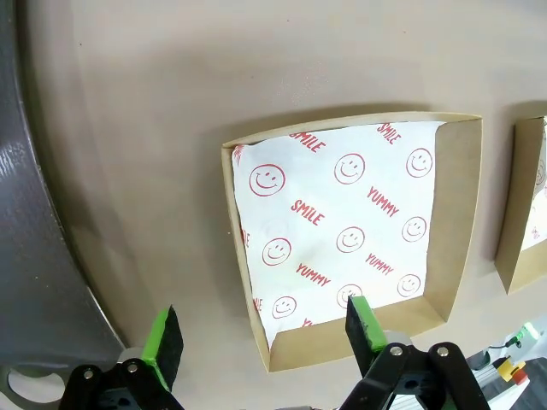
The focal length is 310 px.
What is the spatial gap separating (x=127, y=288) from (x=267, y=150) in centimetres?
12.1

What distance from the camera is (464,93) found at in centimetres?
15.4

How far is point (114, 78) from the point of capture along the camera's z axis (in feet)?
0.420

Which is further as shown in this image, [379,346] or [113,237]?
[113,237]

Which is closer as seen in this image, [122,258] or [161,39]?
[161,39]

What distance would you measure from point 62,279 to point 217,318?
0.346 ft

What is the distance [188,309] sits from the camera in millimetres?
187

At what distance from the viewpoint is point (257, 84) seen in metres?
0.140

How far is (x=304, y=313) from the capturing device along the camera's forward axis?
0.199 metres

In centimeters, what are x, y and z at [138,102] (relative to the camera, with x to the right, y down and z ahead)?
(-6.6, -5.2, 13.5)

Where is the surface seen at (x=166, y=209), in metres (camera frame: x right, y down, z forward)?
(-0.057, 0.000, 0.159)

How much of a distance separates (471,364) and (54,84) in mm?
739

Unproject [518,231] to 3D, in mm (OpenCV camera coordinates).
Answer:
(180, 16, 176)

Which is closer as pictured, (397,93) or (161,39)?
(161,39)

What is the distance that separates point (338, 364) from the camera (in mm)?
229

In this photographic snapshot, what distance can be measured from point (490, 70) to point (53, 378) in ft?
1.367

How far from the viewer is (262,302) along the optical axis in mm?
188

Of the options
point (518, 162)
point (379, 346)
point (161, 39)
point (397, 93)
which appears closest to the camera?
point (379, 346)

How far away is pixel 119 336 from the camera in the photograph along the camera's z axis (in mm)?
185

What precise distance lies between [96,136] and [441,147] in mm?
191

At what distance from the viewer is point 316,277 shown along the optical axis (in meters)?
0.190

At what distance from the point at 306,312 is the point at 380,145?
0.117 meters

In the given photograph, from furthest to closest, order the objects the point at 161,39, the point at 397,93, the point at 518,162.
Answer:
the point at 518,162, the point at 397,93, the point at 161,39
